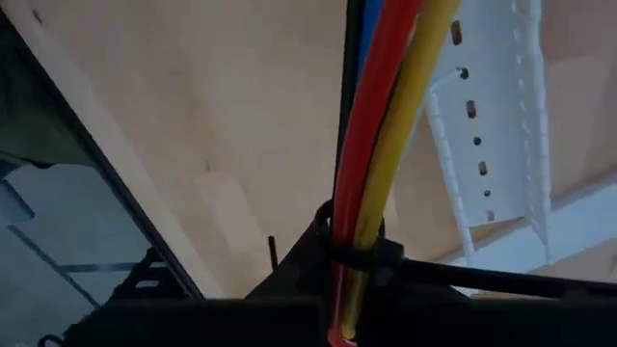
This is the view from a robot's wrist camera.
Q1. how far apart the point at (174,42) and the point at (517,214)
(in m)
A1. 0.293 meters

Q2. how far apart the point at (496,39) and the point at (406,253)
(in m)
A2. 0.191 meters

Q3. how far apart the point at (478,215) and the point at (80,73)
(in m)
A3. 0.344 meters

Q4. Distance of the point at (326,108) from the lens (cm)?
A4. 22.8 centimeters

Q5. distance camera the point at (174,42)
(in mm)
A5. 221 millimeters

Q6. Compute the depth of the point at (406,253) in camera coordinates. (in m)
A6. 0.294 meters

